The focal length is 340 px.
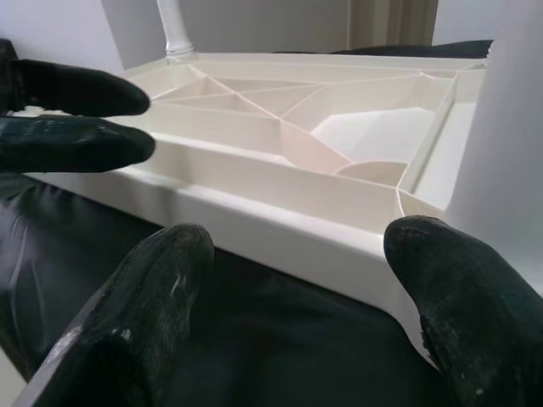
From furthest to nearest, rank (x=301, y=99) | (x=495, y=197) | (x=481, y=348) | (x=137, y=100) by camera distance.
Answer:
(x=301, y=99) → (x=137, y=100) → (x=495, y=197) → (x=481, y=348)

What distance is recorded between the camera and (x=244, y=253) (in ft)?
0.582

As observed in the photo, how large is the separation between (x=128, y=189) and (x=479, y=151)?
19.0 centimetres

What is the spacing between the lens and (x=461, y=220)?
0.345 ft

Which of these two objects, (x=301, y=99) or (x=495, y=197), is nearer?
(x=495, y=197)

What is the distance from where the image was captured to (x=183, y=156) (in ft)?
0.645

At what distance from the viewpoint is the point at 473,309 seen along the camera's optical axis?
64 mm

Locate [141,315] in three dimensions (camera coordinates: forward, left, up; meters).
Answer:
(0.061, 0.023, -0.021)

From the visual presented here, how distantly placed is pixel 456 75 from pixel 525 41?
25.6cm

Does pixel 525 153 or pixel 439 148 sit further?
pixel 439 148

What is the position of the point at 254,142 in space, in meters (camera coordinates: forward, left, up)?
(0.253, 0.013, 0.041)

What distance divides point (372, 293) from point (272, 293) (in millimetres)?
44

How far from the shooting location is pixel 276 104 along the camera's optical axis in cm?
30.3

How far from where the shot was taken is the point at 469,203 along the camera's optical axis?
10.1cm

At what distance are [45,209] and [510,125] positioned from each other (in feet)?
0.898

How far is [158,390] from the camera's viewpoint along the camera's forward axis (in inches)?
2.48

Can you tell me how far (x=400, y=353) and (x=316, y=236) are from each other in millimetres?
53

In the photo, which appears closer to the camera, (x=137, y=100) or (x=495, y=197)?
(x=495, y=197)

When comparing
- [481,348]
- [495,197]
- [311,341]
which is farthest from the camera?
[311,341]

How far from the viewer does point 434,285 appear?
7.5 centimetres

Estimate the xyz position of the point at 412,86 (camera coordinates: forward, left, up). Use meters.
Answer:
(0.304, -0.125, 0.099)

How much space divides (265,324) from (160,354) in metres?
0.084

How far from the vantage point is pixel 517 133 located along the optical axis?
8.1 centimetres
